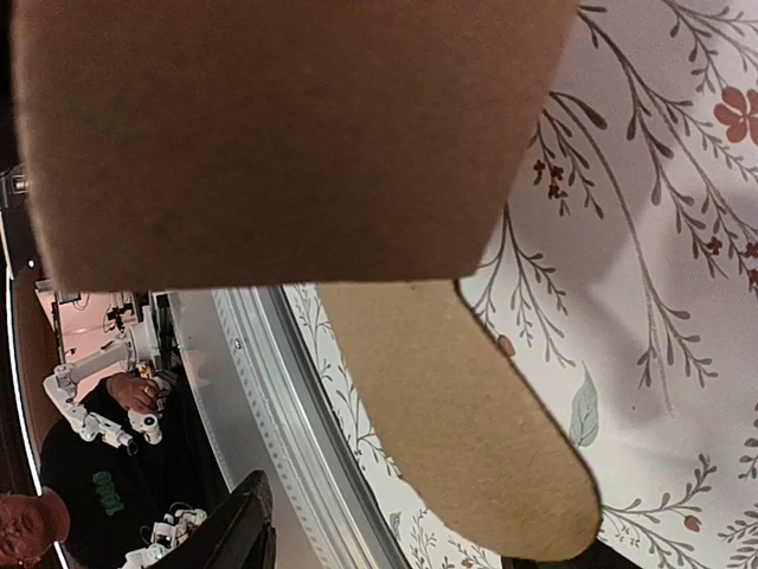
In the camera picture, the vertical way to aim at the cardboard located at <227, 142> is up.
Relative to the jaws, the side-to-side position of the cardboard located at <227, 142> is 14 mm left.
